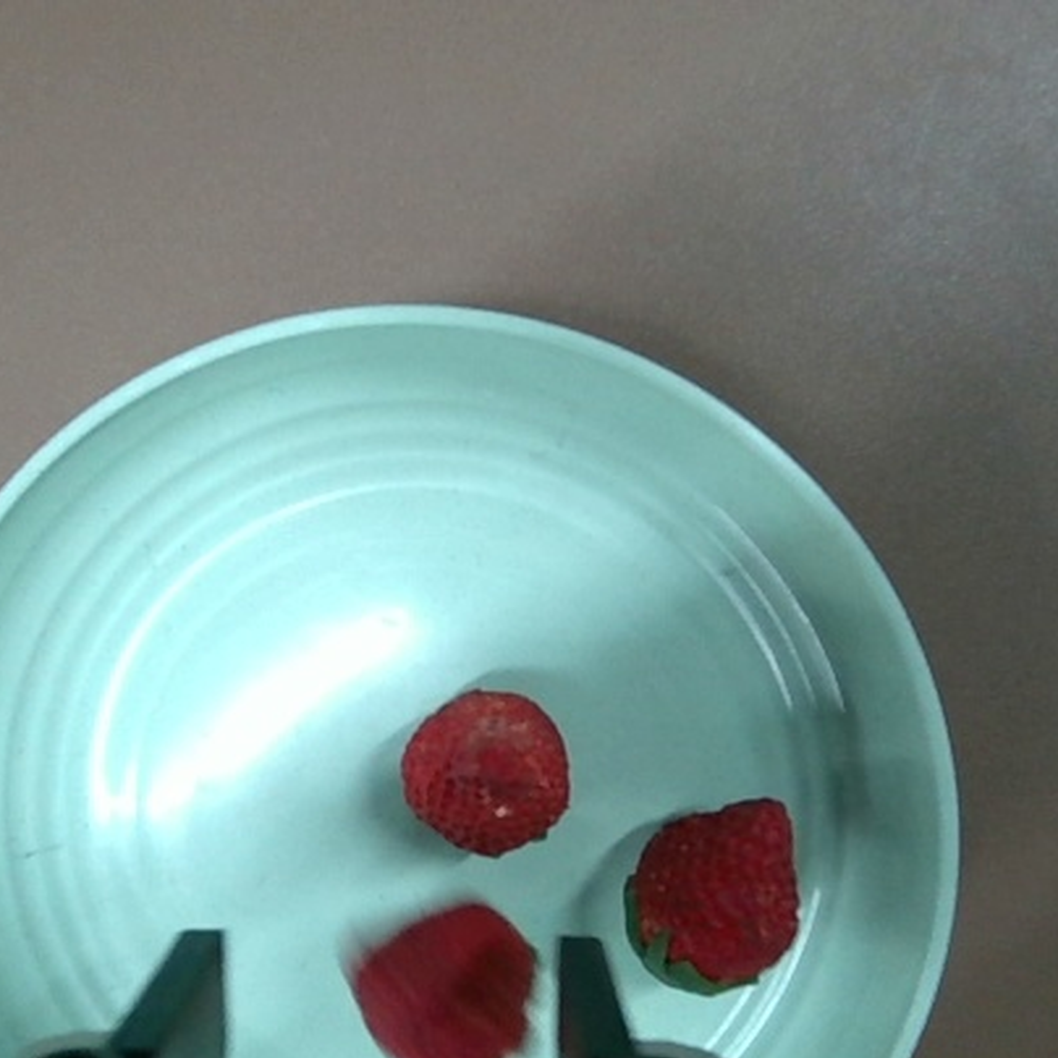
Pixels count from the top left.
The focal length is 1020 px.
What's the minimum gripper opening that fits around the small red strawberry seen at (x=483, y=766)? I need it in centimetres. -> 2.9cm
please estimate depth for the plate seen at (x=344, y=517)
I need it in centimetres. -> 19.9cm
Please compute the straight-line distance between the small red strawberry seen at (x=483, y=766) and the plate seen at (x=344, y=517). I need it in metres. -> 0.057m
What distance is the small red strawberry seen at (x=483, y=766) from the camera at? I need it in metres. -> 0.180m
